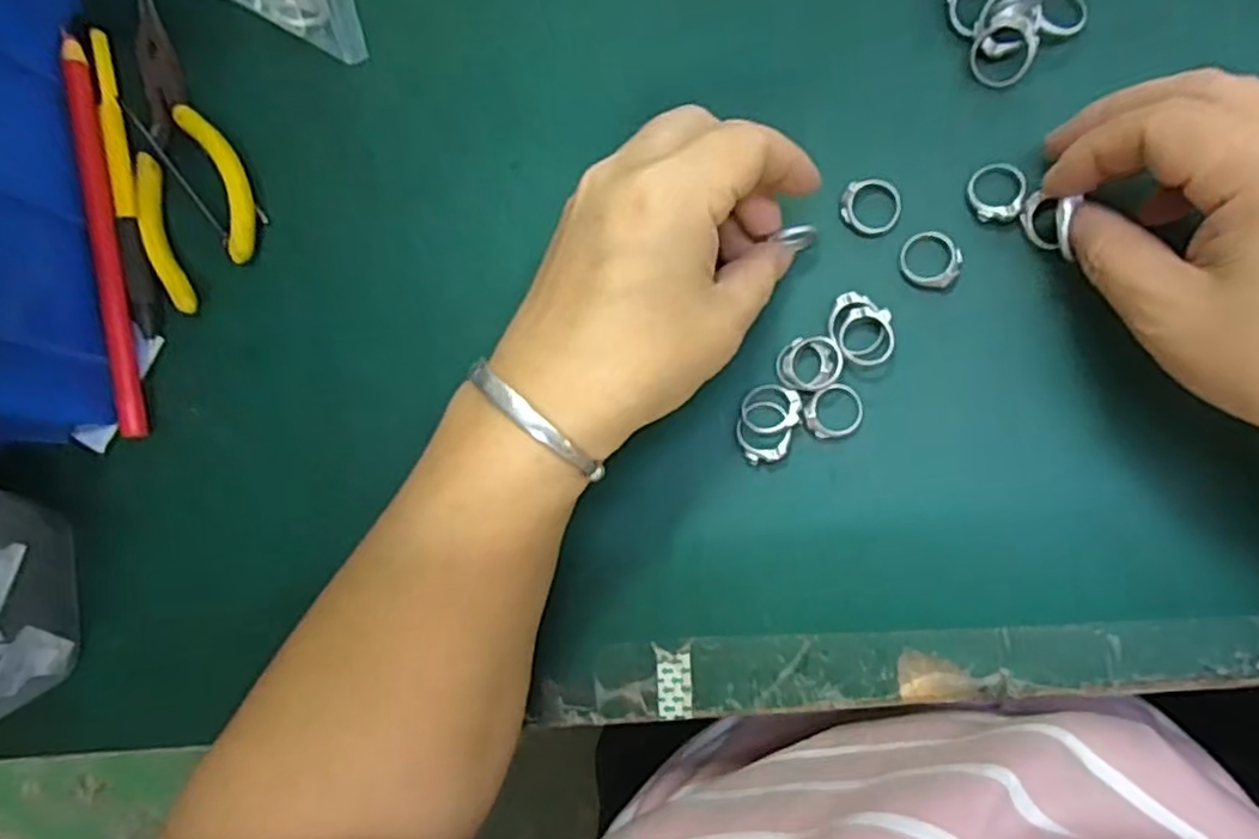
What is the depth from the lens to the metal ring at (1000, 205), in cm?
28.0
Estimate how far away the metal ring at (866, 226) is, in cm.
28.5
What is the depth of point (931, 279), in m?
0.28
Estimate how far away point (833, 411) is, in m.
0.28
